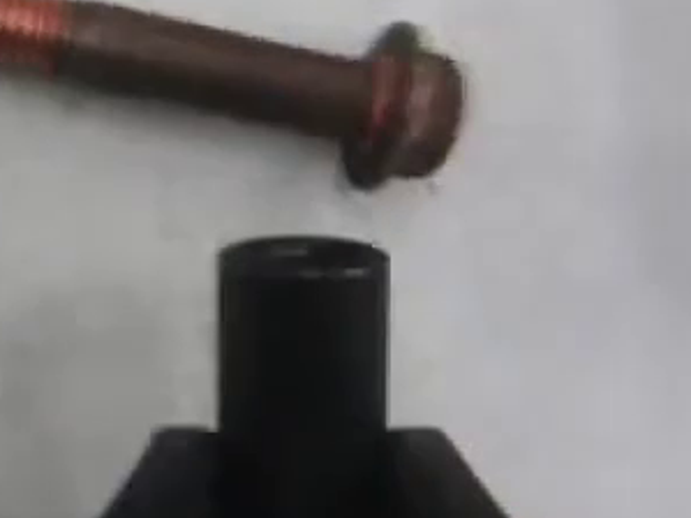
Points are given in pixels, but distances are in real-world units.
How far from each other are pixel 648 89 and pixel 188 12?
73mm

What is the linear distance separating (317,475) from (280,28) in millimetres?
62

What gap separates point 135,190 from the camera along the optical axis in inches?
5.67

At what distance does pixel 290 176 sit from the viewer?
0.500 feet

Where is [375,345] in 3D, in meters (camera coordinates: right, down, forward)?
(0.003, 0.009, 0.115)

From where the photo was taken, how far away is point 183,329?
0.150 metres

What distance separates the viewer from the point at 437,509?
9.9cm

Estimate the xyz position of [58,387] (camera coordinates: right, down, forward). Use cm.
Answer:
(-3.6, 1.6, 14.5)

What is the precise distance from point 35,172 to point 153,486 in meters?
0.053

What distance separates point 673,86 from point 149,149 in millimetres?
82

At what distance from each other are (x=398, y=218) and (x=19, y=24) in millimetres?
60

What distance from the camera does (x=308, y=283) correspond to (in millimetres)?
110

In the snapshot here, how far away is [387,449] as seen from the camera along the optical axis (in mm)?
113

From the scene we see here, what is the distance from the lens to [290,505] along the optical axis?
113mm

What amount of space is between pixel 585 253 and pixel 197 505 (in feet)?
0.300

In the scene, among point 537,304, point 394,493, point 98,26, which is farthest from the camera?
point 537,304

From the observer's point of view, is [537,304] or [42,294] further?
[537,304]

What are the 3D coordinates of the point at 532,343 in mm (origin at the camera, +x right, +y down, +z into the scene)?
(28, 13, 172)

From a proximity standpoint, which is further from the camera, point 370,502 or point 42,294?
point 42,294

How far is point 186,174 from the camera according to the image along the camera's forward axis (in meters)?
0.146

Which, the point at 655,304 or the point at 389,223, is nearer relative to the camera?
the point at 389,223

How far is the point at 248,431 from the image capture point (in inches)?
4.48

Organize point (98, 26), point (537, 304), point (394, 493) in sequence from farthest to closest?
point (537, 304) → point (98, 26) → point (394, 493)
